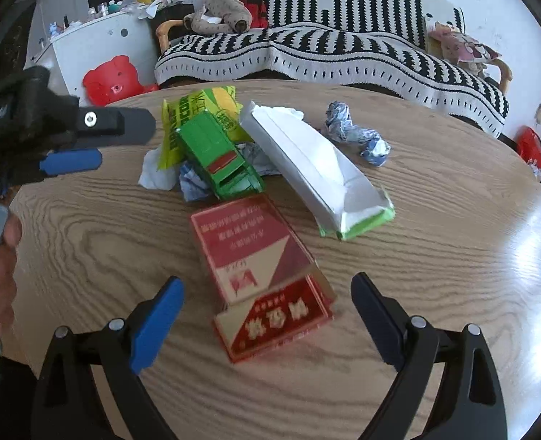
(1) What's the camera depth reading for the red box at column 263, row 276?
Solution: Depth: 108 mm.
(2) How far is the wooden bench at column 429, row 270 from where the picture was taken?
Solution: Depth: 126 mm.
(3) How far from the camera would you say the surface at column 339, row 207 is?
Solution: Roughly 116 mm.
